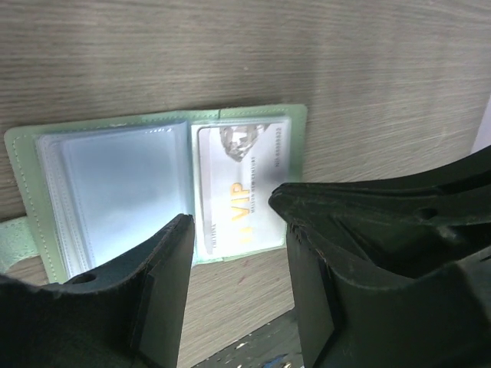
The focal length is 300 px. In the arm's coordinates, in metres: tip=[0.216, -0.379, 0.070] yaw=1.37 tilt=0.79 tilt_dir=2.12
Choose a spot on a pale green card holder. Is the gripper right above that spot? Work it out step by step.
Pale green card holder: at (16, 239)
Where the gripper would land: (194, 192)
Offset right in the image ≈ -0.091 m
Offset up in the image ≈ -0.005 m
Image right, in the arm's axes = (cos(yaw), sin(yaw)) = (cos(1.37), sin(1.37)) = (0.199, 0.980)
Image up, in the arm's axes = (-sin(yaw), cos(yaw)) = (-0.980, 0.199)
Move = offset right * image right + offset up * image up = -0.091 * (0.199, 0.980) + (-0.005) * (-0.980, 0.199) = (-0.013, -0.090) m
New position = tip + move = (0.216, -0.379) + (-0.013, -0.090) = (0.203, -0.469) m
Distance to move = sqrt((-0.013)^2 + (-0.090)^2) = 0.091 m
Lined up (within 0.02 m)? 0.091 >= 0.02, so no
